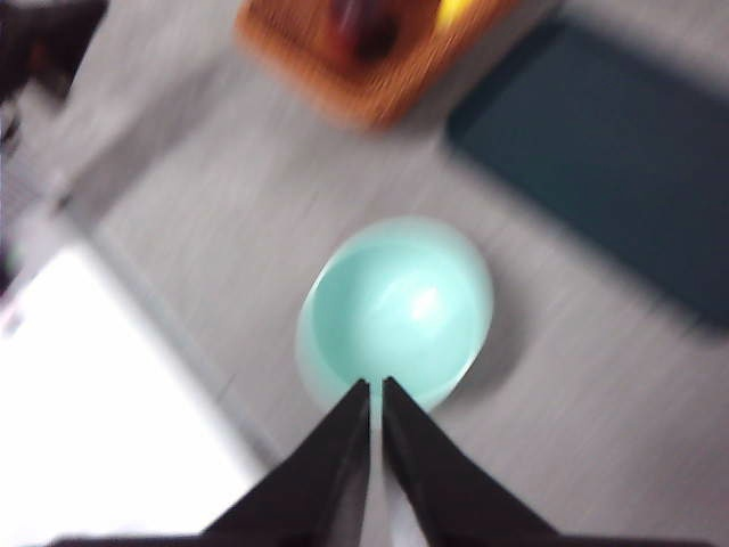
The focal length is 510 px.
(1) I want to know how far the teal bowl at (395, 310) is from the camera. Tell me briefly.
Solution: 0.388 m.
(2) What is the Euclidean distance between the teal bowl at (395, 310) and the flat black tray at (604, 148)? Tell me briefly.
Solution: 0.204 m or so.
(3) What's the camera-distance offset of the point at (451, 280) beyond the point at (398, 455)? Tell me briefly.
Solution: By about 0.279 m.
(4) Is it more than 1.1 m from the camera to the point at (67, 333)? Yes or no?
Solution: no
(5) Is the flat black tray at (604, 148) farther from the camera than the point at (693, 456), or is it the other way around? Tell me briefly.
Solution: The flat black tray at (604, 148) lies farther out.
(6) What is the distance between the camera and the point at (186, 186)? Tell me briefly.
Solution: About 0.488 m from the camera.
